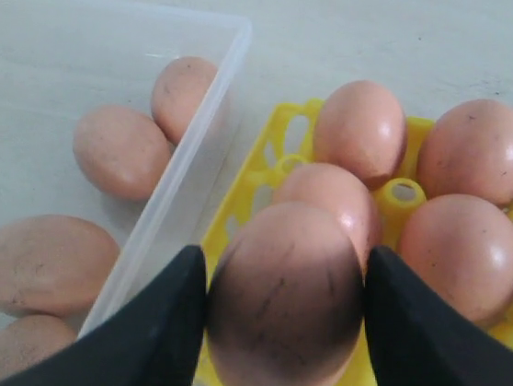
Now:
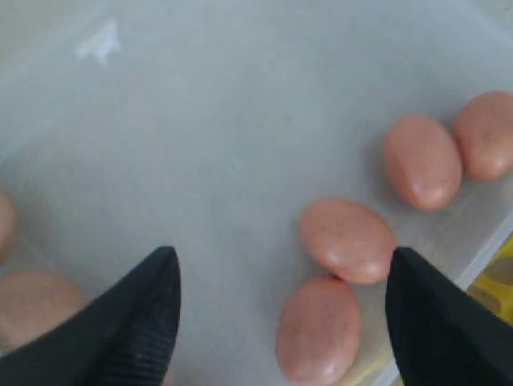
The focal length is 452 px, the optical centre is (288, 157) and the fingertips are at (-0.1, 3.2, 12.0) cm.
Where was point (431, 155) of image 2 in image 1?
[121, 134]
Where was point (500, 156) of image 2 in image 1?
[189, 99]
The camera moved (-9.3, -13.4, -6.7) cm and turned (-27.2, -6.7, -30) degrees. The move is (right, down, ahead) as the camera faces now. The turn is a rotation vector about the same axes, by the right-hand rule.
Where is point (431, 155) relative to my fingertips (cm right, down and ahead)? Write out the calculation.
In image 1: (121, 134)
Lens distortion: small
Corrected for the turn = (121, 134) rotated by (27.2, 6.7, 30) degrees = (252, -176)
Disparity in y = -176 - 155 = -331 px
Pixels from centre = -176 - 157 = -333 px
Depth = (focal length * move down - pixels from centre * move ahead) / disparity = (452 * (-13.4) - (-333) * (-6.7)) / (-331) = (-6056.8 - 2231.1) / (-331) = -8287.9 / (-331) = 25.0 cm
Right of the camera = (x - centre x) * depth / focal length = (431 - 288) * 25.0 / 452 = 7.9 cm
Down from the camera = (y - centre y) * depth / focal length = (155 - 157) * 25.0 / 452 = -0.1 cm
From the fingertips = (right, down, depth) - fingertips = (7.9, -0.1, 25.0) - (-0.1, 3.2, 12.0) = (8.0, -3.3, 13.0) cm
Between the fingers? no
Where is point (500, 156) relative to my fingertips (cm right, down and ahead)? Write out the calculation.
In image 1: (189, 99)
Lens distortion: small
Corrected for the turn = (189, 99) rotated by (27.2, 6.7, 30) degrees = (340, -180)
Disparity in y = -180 - 156 = -336 px
Pixels from centre = -180 - 157 = -337 px
Depth = (focal length * move down - pixels from centre * move ahead) / disparity = (452 * (-13.4) - (-337) * (-6.7)) / (-336) = (-6056.8 - 2257.9) / (-336) = -8314.7 / (-336) = 24.7 cm
Right of the camera = (x - centre x) * depth / focal length = (500 - 288) * 24.7 / 452 = 11.6 cm
Down from the camera = (y - centre y) * depth / focal length = (156 - 157) * 24.7 / 452 = -0.1 cm
From the fingertips = (right, down, depth) - fingertips = (11.6, -0.1, 24.7) - (-0.1, 3.2, 12.0) = (11.7, -3.3, 12.7) cm
Between the fingers? no
